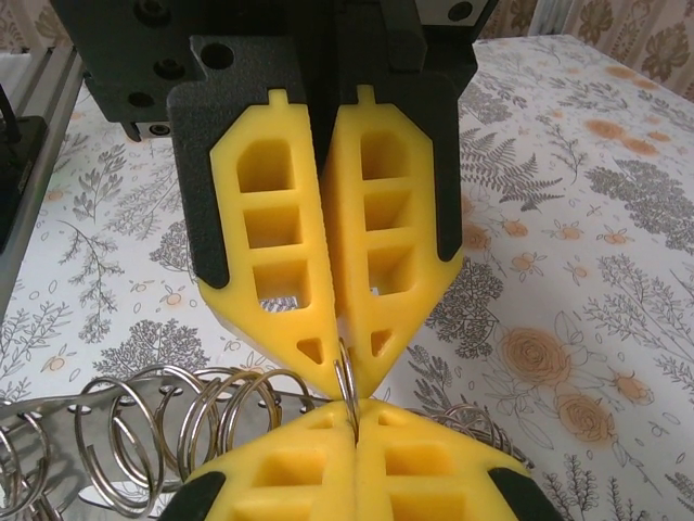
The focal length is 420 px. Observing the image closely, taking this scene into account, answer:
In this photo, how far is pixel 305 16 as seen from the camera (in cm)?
8.7

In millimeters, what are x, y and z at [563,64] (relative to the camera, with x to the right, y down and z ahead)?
(297, -272, 583)

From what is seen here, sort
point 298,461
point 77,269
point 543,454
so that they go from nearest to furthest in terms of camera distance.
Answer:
point 298,461 < point 543,454 < point 77,269

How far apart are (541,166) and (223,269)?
39.1 cm

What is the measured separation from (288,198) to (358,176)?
0.01 meters

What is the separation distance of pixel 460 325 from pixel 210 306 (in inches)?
8.42

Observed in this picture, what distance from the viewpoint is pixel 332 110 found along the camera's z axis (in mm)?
88

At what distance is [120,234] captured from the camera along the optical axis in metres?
0.32

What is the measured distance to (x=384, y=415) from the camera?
0.08m

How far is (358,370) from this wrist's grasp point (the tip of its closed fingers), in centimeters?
1.4

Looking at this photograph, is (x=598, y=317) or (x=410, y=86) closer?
(x=410, y=86)

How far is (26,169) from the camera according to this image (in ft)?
1.18

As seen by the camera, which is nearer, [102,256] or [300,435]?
[300,435]

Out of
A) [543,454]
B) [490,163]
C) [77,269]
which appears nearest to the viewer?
[543,454]

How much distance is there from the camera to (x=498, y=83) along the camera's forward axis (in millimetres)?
529

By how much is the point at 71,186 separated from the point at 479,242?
13.43 inches

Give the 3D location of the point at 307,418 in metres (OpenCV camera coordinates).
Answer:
(-0.008, 0.030, 0.081)

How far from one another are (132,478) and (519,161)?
391 mm

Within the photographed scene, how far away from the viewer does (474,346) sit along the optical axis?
0.848ft

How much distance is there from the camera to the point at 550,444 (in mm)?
218

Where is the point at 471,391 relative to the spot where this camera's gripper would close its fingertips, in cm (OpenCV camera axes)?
(6.7, 3.8, 14.5)

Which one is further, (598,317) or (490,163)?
(490,163)

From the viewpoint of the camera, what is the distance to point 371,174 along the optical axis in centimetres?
9.7

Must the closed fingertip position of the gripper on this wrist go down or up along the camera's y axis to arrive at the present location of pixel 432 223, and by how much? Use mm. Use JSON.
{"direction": "up", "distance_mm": 43}

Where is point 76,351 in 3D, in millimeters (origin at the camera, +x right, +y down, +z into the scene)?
(-161, 53, 247)

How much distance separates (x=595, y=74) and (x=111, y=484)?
67.4 cm

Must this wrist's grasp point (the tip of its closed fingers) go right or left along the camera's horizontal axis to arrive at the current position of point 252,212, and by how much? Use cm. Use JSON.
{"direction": "left", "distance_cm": 2.0}
